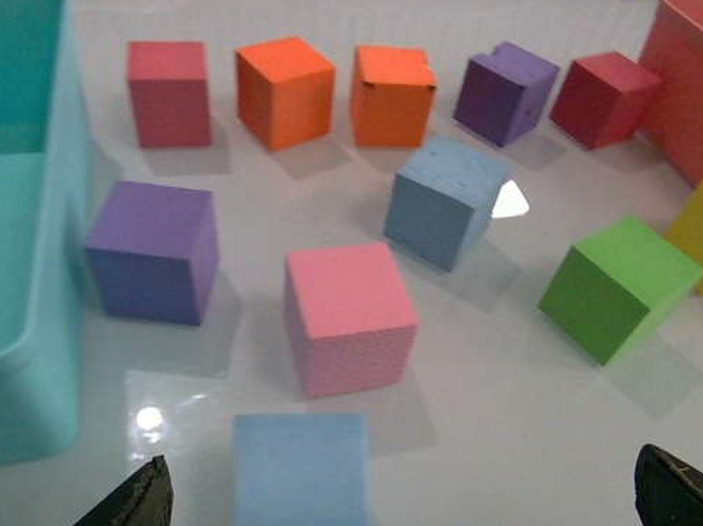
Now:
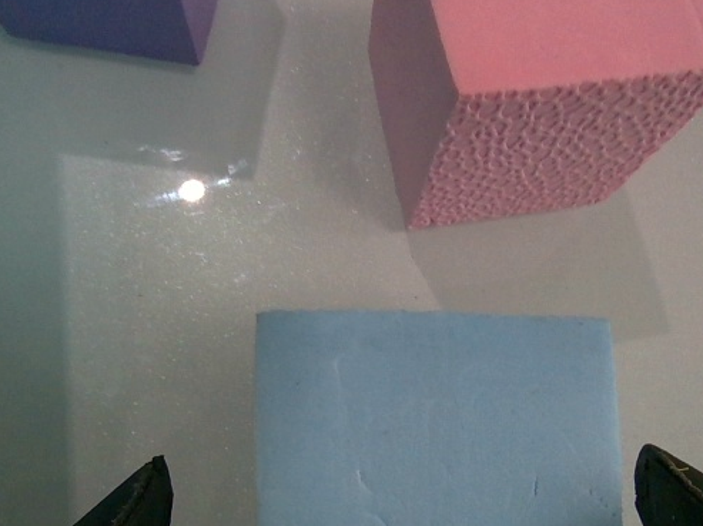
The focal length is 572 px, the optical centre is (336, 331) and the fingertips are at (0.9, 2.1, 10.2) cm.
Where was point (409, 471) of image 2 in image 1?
[289, 466]
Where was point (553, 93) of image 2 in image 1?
[347, 336]
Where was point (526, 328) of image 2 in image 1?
[332, 418]
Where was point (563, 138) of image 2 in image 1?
[361, 353]
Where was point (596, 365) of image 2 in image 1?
[358, 429]
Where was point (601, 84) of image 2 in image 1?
[364, 332]
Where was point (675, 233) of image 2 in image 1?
[440, 396]
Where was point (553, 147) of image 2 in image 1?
[358, 357]
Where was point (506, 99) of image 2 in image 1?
[329, 339]
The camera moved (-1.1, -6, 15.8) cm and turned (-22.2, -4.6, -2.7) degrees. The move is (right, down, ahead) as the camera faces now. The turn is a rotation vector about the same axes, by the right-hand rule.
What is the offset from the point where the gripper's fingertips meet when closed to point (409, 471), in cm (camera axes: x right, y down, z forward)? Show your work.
Same point in image 1: (289, 466)
Lens distortion: small
With the camera's turn undone = (289, 466) rotated by (22.2, 4.6, 2.7) degrees = (335, 240)
Shift in y = 240 - 471 = -231 px
Pixels from centre = 240 - 331 = -91 px
Depth = (focal length * move down - pixels from centre * move ahead) / shift = (572 * (-6) - (-91) * 15.8) / (-231) = (-3432 - (-1437.8)) / (-231) = -1994.2 / (-231) = 8.6 cm
Right of the camera = (x - centre x) * depth / focal length = (409 - 336) * 8.6 / 572 = 1.1 cm
Down from the camera = (y - centre y) * depth / focal length = (471 - 331) * 8.6 / 572 = 2.1 cm
Offset = (right, down, depth) - fingertips = (1.1, 2.1, 8.6) - (0.9, 2.1, 10.2) = (0.2, 0.0, -1.6) cm
Is that point where the fingertips would close? yes
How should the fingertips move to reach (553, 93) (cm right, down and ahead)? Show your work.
Same point in image 1: (347, 336)
Lens distortion: small
With the camera's turn undone = (347, 336) rotated by (22.2, 4.6, 2.7) degrees = (402, 105)
Shift in x = 402 - 553 = -151 px
Pixels from centre = 402 - 336 = 66 px
Depth = (focal length * move right - pixels from centre * move ahead) / shift = (572 * (-1.1) - 66 * 15.8) / (-151) = (-629.2 - 1042.8) / (-151) = -1672 / (-151) = 11.1 cm
Right of the camera = (x - centre x) * depth / focal length = (553 - 336) * 11.1 / 572 = 4.2 cm
Down from the camera = (y - centre y) * depth / focal length = (93 - 331) * 11.1 / 572 = -4.6 cm
Offset = (right, down, depth) - fingertips = (4.2, -4.6, 11.1) - (0.9, 2.1, 10.2) = (3.3, -6.7, 0.9) cm
Is that point where the fingertips would close? no
